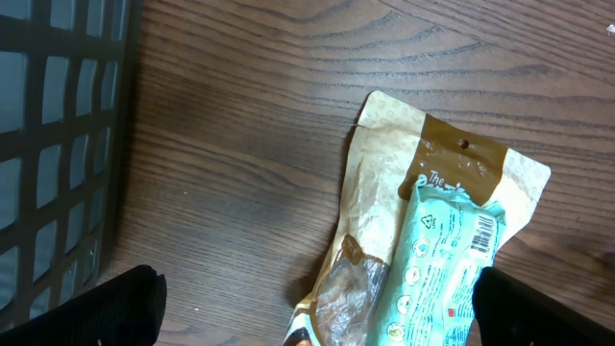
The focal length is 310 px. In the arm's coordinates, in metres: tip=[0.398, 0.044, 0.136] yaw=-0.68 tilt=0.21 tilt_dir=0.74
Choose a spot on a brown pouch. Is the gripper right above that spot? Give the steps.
Brown pouch: pixel (406, 144)
Spot straight below the gripper: (302, 171)
Offset right in the image ≈ 0.071 m
Offset up in the image ≈ 0.024 m
Image right, in the arm's axes = (cos(yaw), sin(yaw)) = (cos(-0.68), sin(-0.68)) = (0.778, -0.629)
Image up, in the arm's axes = (-sin(yaw), cos(yaw)) = (0.629, 0.778)
Move = offset right · image right + offset up · image up = 0.071 · (0.778, -0.629) + 0.024 · (0.629, 0.778) = (0.070, -0.026) m
Target = tip + move = (0.398, 0.044) + (0.070, -0.026) = (0.468, 0.018) m
Length of the move = √(0.070² + (-0.026)²) = 0.075 m
Lined up (within 0.02 m)? 0.075 ≥ 0.02, so no
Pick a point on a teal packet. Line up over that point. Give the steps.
Teal packet: pixel (454, 229)
Spot straight below the gripper: (302, 171)
Offset right in the image ≈ 0.100 m
Offset up in the image ≈ -0.028 m
Image right, in the arm's axes = (cos(yaw), sin(yaw)) = (cos(-0.68), sin(-0.68)) = (0.778, -0.629)
Image up, in the arm's axes = (-sin(yaw), cos(yaw)) = (0.629, 0.778)
Move = offset right · image right + offset up · image up = 0.100 · (0.778, -0.629) + (-0.028) · (0.629, 0.778) = (0.060, -0.085) m
Target = tip + move = (0.398, 0.044) + (0.060, -0.085) = (0.458, -0.041) m
Length of the move = √(0.060² + (-0.085)²) = 0.104 m
Lined up to begin with (within 0.02 m)? 0.104 ≥ 0.02, so no
